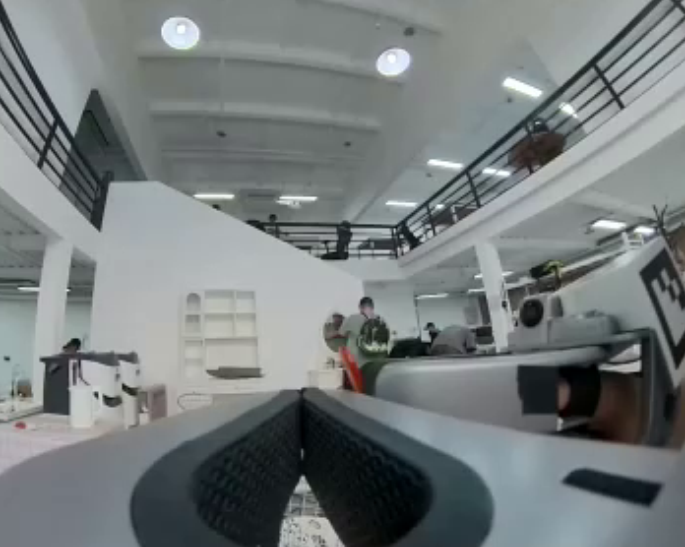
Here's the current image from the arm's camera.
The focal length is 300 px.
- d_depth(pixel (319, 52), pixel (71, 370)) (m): 2.2
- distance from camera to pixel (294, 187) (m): 7.4
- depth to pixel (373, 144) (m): 6.3
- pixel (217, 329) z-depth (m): 3.4
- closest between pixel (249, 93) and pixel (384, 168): pixel (249, 93)
